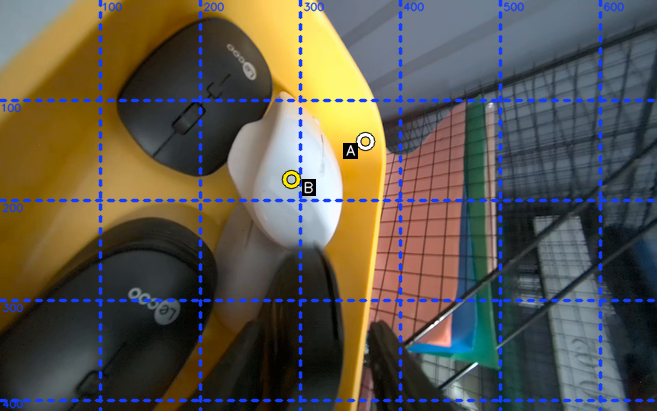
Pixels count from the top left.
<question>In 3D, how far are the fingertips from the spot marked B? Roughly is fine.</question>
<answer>0.06 meters</answer>
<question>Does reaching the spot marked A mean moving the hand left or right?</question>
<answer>Right</answer>
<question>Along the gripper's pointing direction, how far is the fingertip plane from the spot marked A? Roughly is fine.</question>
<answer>0.12 meters</answer>
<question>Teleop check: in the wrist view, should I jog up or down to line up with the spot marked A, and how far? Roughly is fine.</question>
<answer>Up 0.05 meters</answer>
